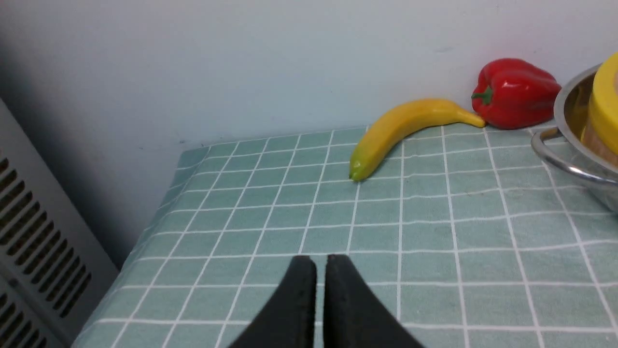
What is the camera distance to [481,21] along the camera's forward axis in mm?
505

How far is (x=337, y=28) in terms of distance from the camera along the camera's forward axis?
1.747 ft

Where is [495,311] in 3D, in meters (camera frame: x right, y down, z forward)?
(0.135, 0.096, 0.320)

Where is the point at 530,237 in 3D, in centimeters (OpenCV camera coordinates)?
(18.7, 4.9, 37.3)

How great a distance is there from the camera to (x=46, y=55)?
60.5 centimetres

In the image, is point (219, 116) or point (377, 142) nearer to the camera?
point (377, 142)

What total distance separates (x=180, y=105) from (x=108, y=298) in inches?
11.98

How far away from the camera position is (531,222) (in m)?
0.38

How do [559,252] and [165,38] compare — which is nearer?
[559,252]

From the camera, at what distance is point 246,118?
0.63 m

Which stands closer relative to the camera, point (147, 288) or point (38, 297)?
point (147, 288)

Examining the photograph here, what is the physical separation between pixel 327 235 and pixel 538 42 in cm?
33.8

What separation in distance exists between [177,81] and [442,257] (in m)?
0.43

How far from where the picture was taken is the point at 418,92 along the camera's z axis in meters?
0.57

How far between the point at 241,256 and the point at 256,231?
3.7 centimetres

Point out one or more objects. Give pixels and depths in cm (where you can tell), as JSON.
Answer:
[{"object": "pot", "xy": [572, 125]}, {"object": "grey vented panel", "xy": [33, 241], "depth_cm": 51.8}]

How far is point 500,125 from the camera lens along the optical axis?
0.51 m

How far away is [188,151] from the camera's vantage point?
2.165ft
